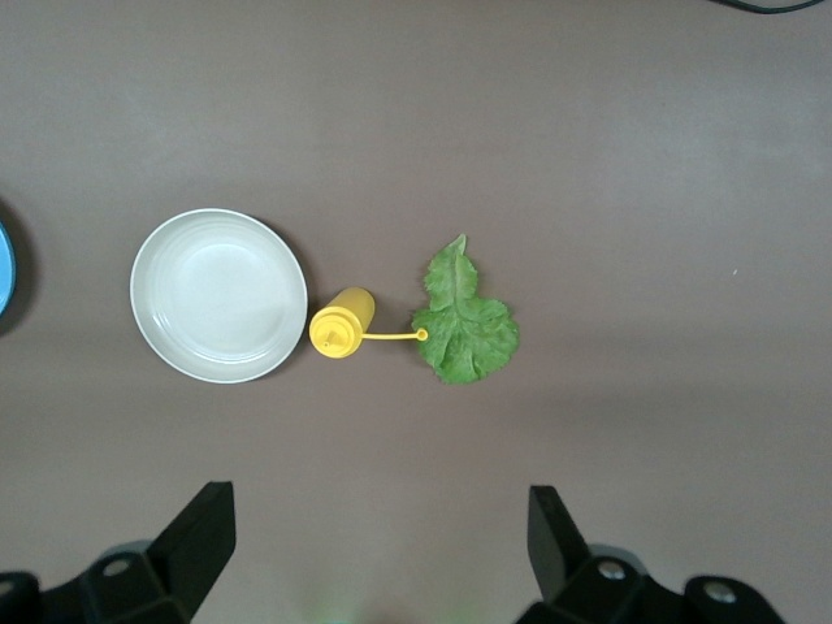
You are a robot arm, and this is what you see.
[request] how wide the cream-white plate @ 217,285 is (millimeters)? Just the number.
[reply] 198
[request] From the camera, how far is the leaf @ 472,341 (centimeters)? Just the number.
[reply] 58.5
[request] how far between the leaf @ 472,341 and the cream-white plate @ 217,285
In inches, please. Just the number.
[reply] 11.8
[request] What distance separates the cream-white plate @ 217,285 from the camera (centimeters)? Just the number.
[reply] 57.7
